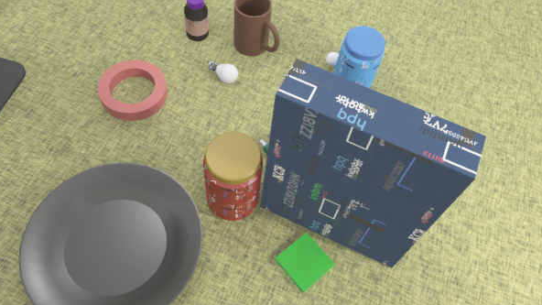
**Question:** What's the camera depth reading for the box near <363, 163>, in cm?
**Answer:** 55cm

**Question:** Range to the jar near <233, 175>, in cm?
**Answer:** 65cm

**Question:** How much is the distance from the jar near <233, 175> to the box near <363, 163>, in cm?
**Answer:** 18cm

